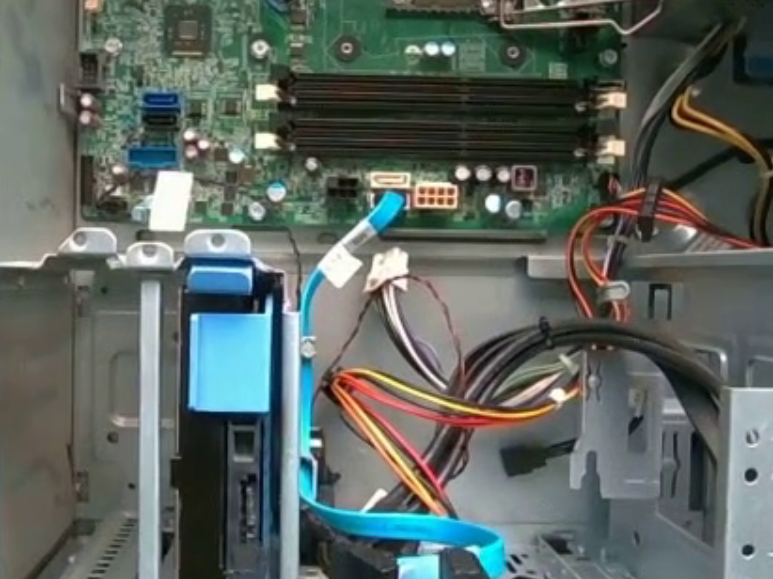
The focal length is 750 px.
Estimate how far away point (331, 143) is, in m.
0.33
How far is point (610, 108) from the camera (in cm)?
31.8
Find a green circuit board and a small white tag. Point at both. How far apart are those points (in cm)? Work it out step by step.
Green circuit board: pixel (189, 25), depth ≈ 32.7 cm
Small white tag: pixel (172, 190), depth ≈ 27.5 cm
Gap across the image ≈ 8.1 cm
Depth gap = 32.7 - 27.5 = 5.2 cm
Straight-line distance = sqrt(gap across the image^2 + depth gap^2) = sqrt(8.1^2 + 5.2^2) = 9.6 cm
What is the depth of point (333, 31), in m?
0.33
